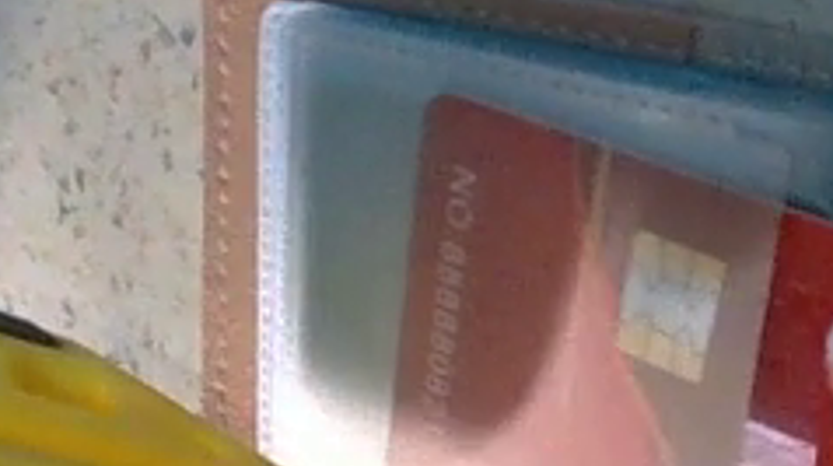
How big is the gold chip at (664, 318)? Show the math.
Actual size ~ 1.0 cm
Endpoints: (652, 365), (683, 246)
Size in the image = sqrt((683 - 652)**2 + (365 - 246)**2) = 123 px
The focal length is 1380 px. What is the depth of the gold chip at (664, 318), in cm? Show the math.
Depth = focal length * actual size / size in the image = 1380 * 1.0 / 123 = 11.2 cm
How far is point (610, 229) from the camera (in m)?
0.114
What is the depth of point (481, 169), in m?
0.120
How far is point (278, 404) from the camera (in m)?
0.148
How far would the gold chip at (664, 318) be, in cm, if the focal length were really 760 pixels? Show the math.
Depth = focal length * actual size / size in the image = 760 * 1.0 / 123 = 6.2 cm
